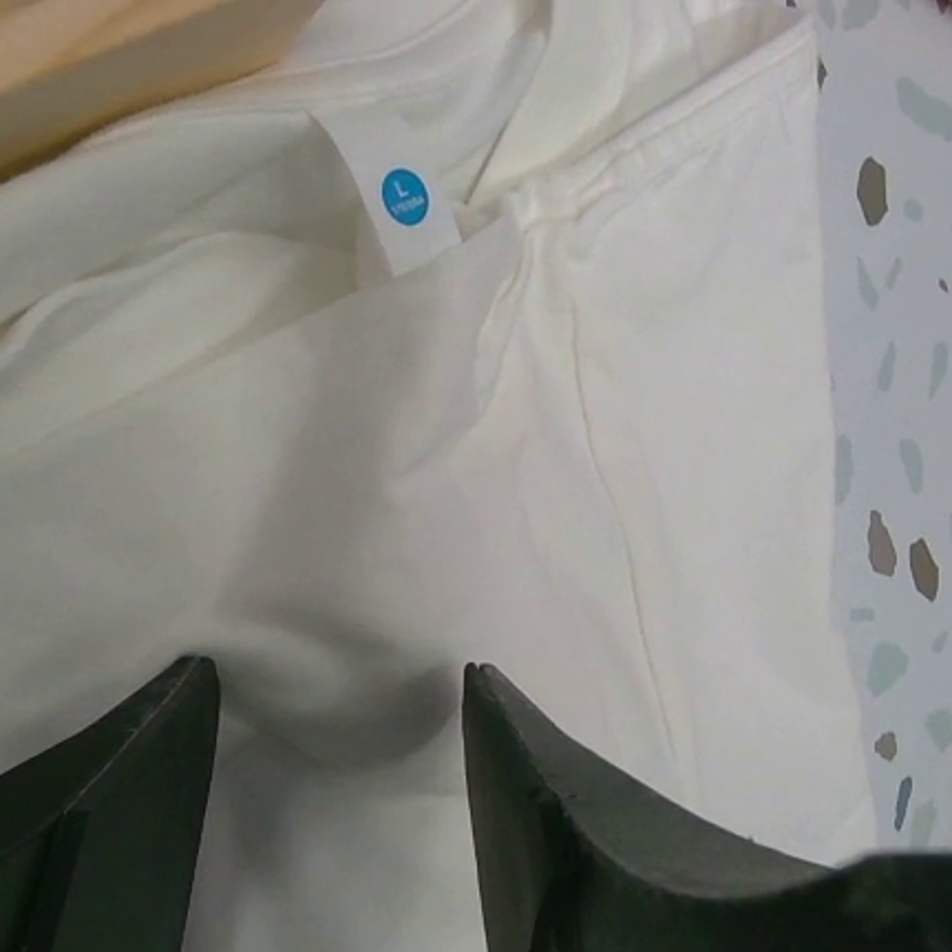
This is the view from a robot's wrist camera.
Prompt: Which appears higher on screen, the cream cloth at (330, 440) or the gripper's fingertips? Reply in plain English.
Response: In the camera image, the cream cloth at (330, 440) appears higher than the gripper's fingertips.

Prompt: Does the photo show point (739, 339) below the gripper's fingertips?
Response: No.

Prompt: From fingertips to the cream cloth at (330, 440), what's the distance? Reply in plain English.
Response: 4.1 centimetres away.

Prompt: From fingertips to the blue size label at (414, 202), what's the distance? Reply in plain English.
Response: Roughly 8.0 centimetres.

